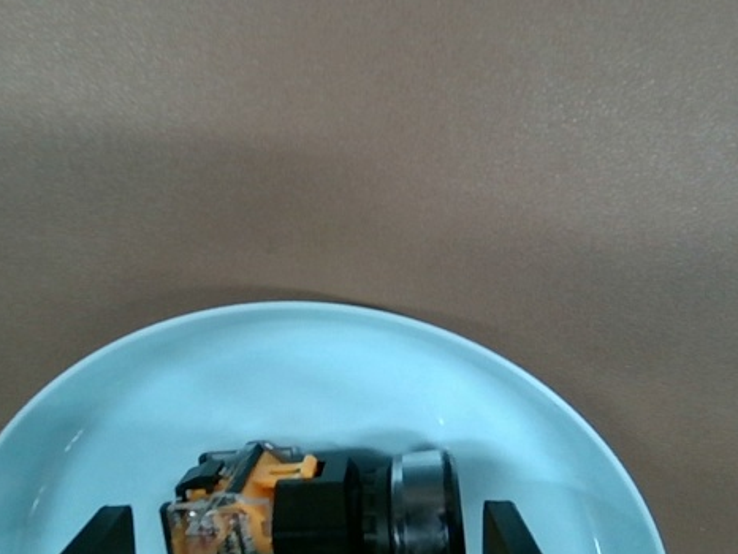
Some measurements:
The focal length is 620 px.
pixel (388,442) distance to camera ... 16 cm
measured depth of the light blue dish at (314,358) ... 16 cm
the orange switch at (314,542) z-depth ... 14 cm
